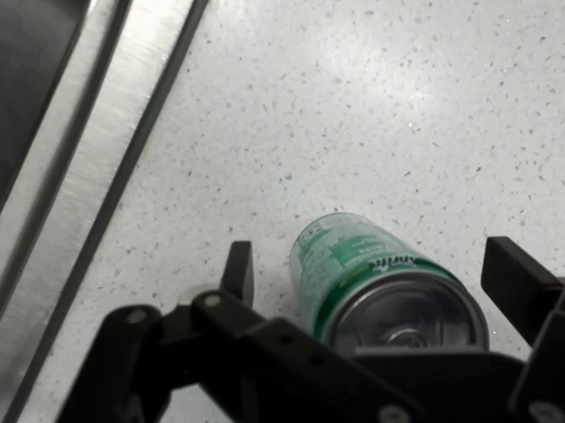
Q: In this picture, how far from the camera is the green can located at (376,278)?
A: The green can located at (376,278) sits about 5.7 in away.
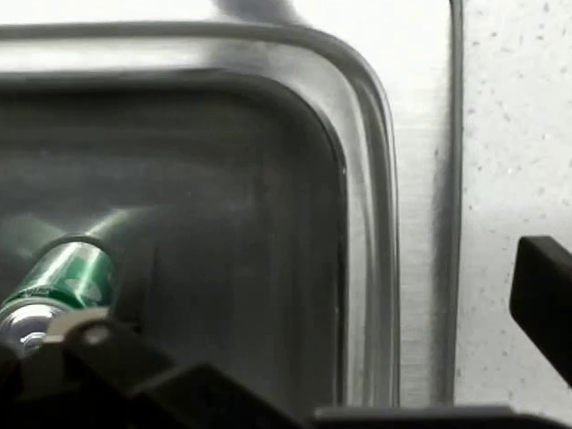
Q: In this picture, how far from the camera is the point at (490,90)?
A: The point at (490,90) sits about 12.0 in away.
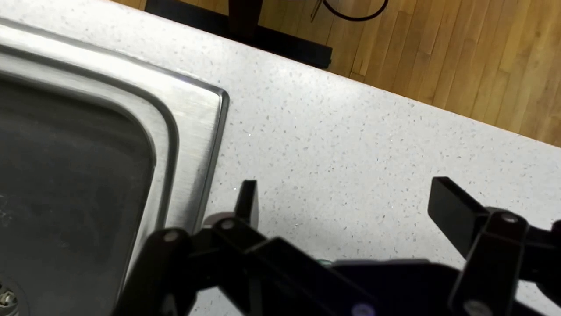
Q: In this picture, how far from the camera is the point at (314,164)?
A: The point at (314,164) sits about 12.0 in away.
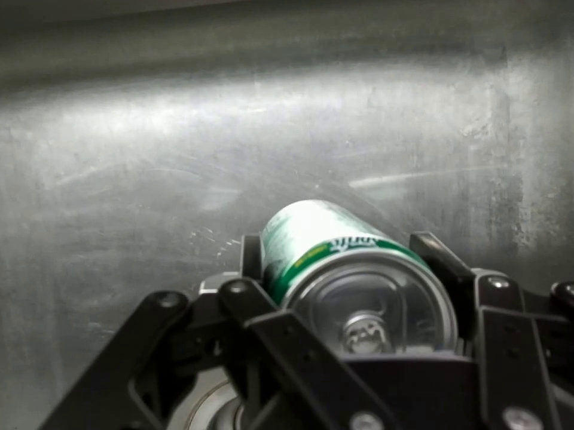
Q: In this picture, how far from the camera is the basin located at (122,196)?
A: The basin located at (122,196) sits about 10.0 in away.
